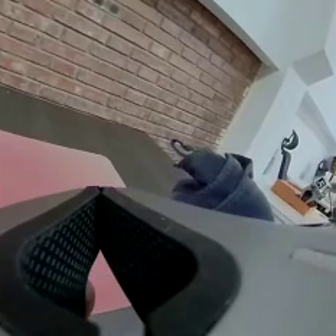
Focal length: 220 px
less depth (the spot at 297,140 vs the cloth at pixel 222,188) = cloth at pixel 222,188
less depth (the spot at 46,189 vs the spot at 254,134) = spot at 46,189
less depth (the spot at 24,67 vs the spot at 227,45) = spot at 24,67
